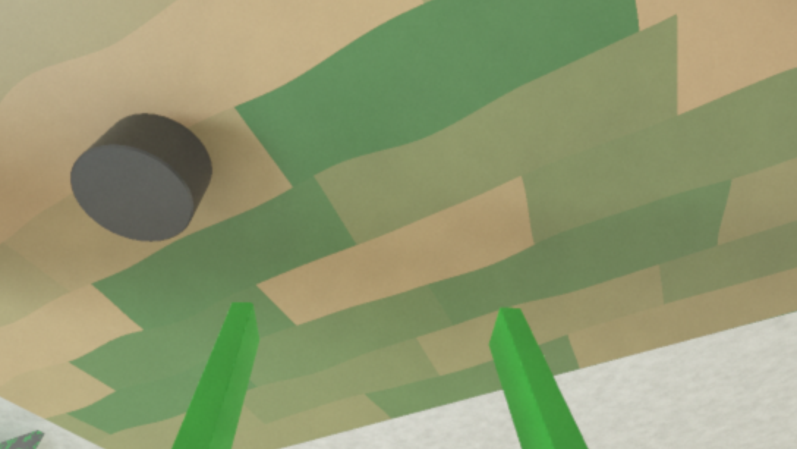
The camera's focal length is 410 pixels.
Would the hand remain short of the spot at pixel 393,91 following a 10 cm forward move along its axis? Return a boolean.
False
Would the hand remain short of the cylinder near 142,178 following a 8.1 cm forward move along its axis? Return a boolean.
False
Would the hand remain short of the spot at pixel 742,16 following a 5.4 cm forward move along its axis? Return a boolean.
True
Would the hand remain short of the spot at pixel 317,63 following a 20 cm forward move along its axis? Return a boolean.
False
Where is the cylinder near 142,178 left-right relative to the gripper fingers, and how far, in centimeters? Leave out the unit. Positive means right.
-8.1
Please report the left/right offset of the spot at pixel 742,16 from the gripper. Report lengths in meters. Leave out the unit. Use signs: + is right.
0.128
